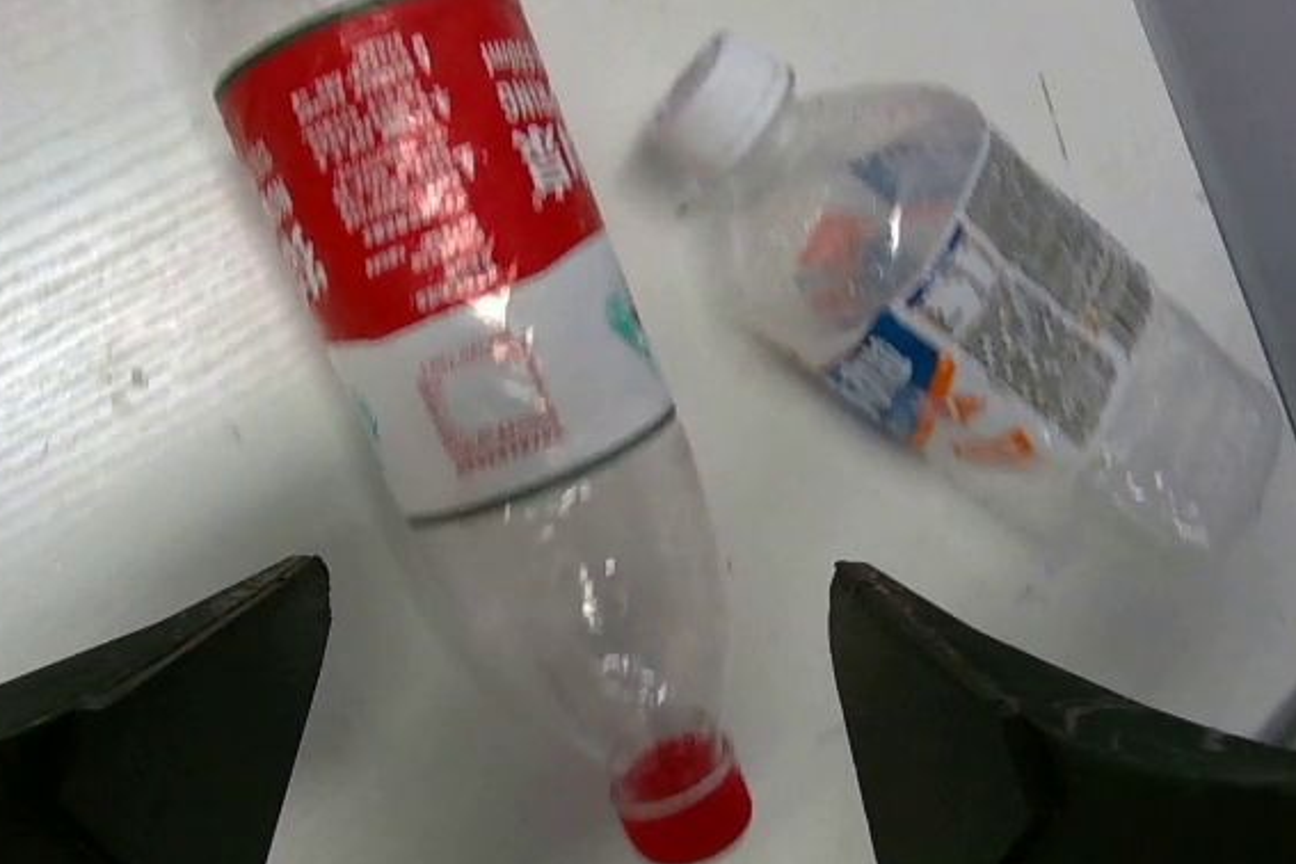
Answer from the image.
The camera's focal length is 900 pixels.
Give your best guess for how wide the white cap is. I need it in cm. Answer: 3.1 centimeters
Depth of the white cap from the viewer in cm? Answer: 19.5 centimeters
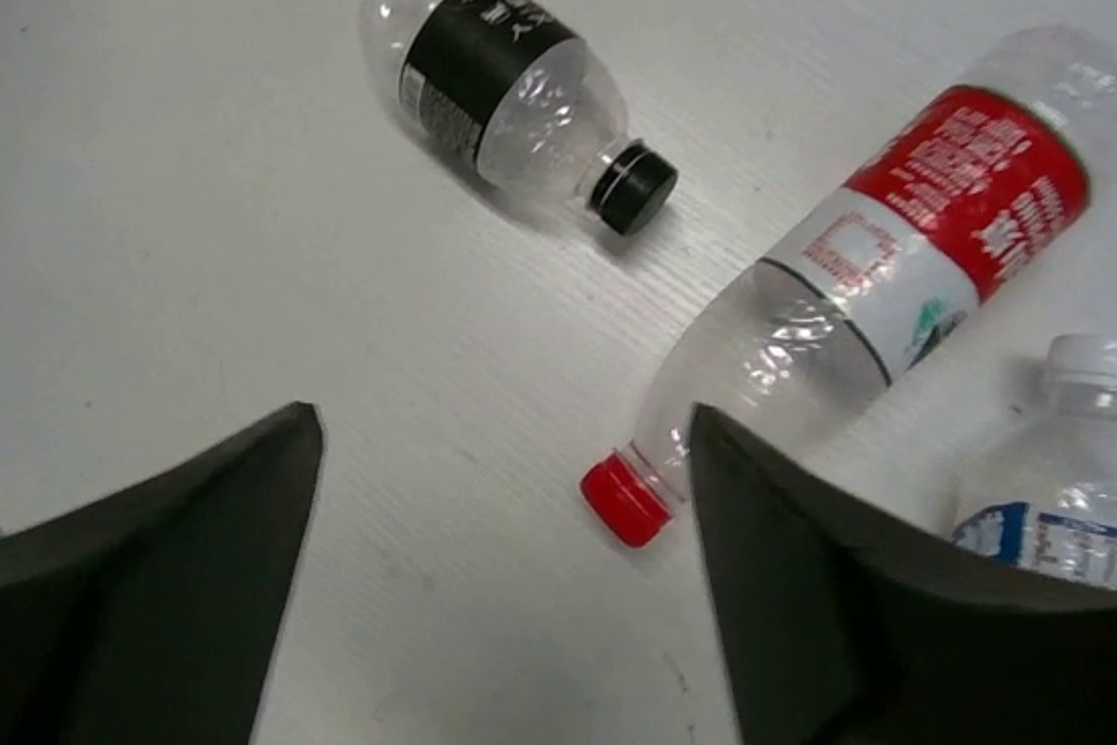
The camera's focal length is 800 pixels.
Give your best guess for how wide the red label at (x=977, y=174) is. I need it in cm. Answer: 5.8 centimeters
Depth of the red cap at (x=615, y=493) from the viewer in cm? Answer: 27.1 centimeters
